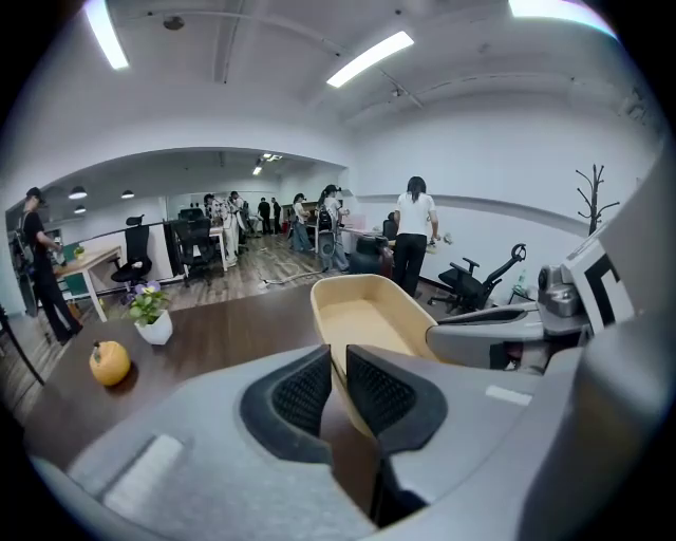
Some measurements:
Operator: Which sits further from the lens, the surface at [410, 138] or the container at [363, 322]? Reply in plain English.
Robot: The surface at [410, 138] sits farther back.
